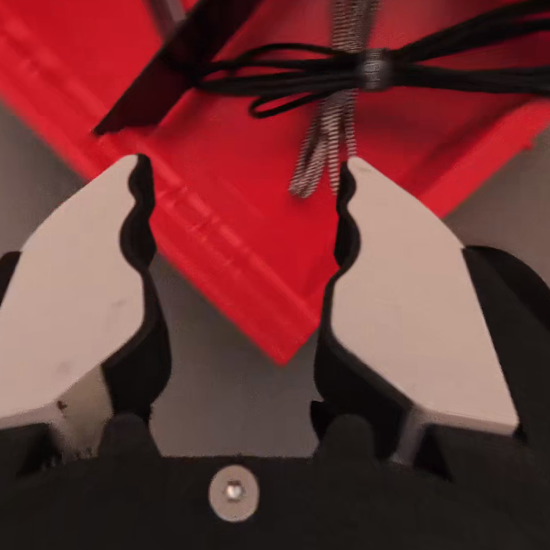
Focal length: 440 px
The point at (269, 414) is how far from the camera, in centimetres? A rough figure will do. Around 33 centimetres.
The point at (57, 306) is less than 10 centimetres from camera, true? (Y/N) Y.
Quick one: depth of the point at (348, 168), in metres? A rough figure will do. About 0.12 metres.
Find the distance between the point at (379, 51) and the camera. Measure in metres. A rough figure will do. It's 0.19 metres away.
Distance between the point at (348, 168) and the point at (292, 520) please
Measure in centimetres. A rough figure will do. Around 8 centimetres, point to point.
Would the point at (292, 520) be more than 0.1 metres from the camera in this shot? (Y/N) N.
